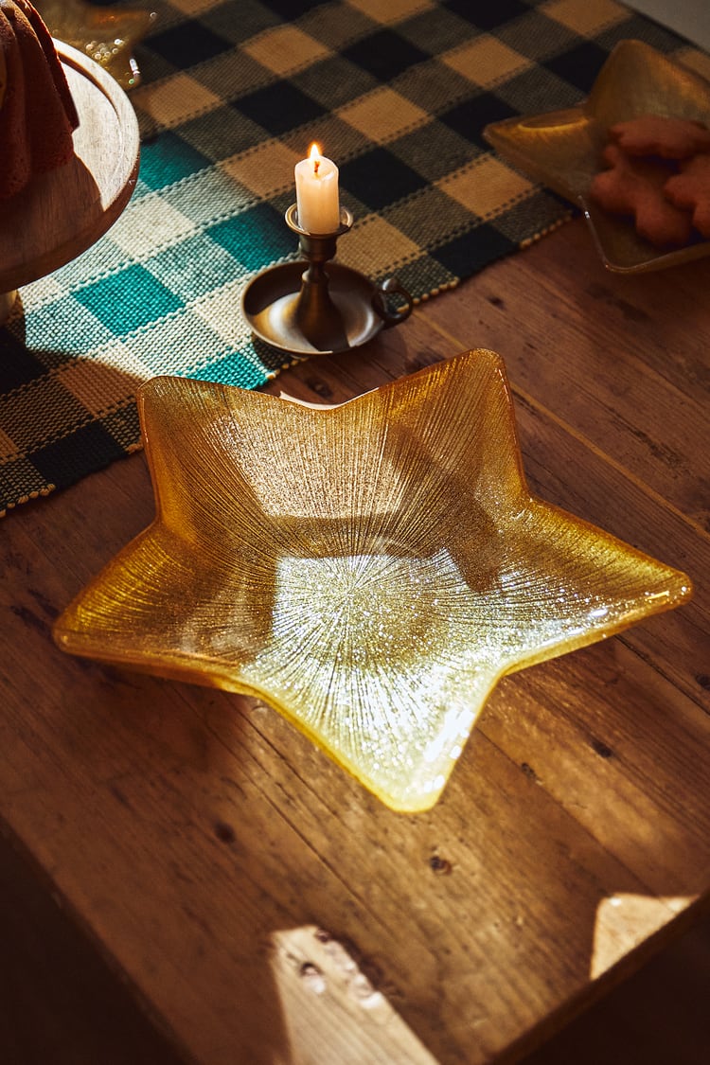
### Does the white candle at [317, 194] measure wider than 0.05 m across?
no

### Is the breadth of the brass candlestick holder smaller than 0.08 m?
no

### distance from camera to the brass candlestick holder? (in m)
0.971

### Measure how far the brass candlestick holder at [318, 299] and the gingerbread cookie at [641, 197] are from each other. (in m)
0.213

